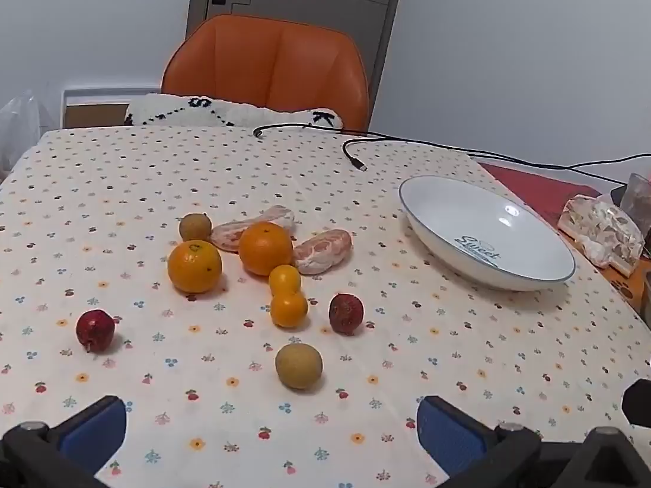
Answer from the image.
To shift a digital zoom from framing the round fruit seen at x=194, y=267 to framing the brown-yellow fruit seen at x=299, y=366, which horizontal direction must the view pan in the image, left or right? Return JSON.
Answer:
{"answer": "right"}
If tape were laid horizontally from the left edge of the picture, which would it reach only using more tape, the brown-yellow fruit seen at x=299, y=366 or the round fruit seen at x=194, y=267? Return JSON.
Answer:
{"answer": "the brown-yellow fruit"}
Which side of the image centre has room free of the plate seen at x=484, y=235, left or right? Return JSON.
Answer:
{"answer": "left"}
